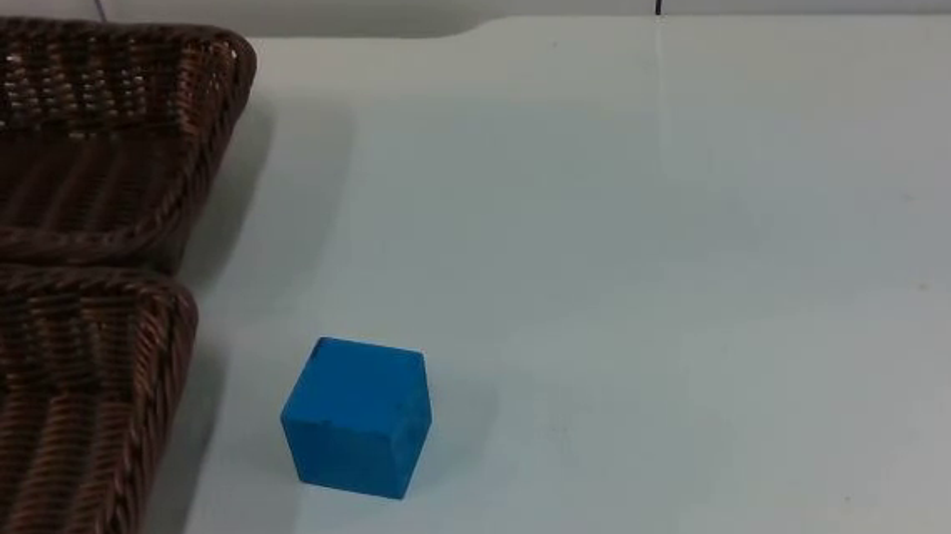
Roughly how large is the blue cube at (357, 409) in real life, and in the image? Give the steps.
Physical size ≈ 6.7 cm
Edges: (344, 489), (368, 344)
Size in pixels = √((368 - 344)² + (489 - 344)²) = 147 px
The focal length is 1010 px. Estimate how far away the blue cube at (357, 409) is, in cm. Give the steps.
Distance = focal length × physical size / size in pixels = 1010 × 6.7 / 147 = 46.0 cm
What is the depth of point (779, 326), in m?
0.535
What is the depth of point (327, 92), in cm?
67.4
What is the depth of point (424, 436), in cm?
48.6
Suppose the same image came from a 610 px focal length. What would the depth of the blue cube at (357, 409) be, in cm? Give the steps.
Distance = focal length × physical size / size in pixels = 610 × 6.7 / 147 = 27.8 cm
